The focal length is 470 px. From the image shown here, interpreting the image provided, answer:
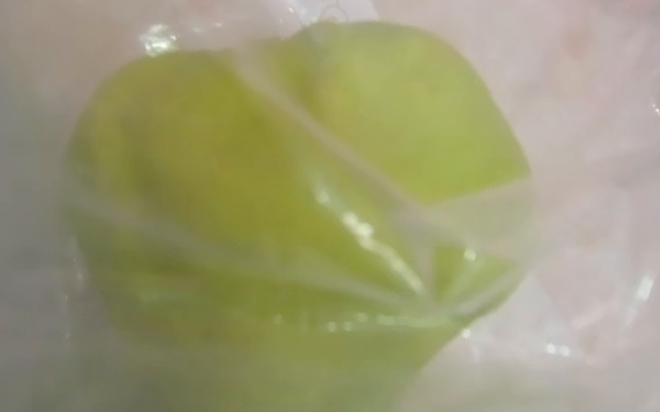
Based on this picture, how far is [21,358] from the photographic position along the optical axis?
95 millimetres

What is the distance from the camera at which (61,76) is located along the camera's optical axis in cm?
10.1

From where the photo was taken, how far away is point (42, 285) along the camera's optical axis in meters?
0.097

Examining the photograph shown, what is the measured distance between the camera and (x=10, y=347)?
0.094 metres

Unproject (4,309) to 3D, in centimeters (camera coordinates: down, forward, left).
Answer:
(1.9, 9.4, 6.5)

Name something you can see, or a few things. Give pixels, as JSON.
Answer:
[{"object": "green pear", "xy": [289, 226]}]

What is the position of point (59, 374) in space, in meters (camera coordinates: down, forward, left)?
(0.032, 0.097, 0.055)

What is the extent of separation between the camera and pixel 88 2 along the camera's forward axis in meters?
0.104

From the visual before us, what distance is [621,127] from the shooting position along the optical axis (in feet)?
0.505

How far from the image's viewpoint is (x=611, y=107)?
15.5 centimetres

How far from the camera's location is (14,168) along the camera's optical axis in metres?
0.097
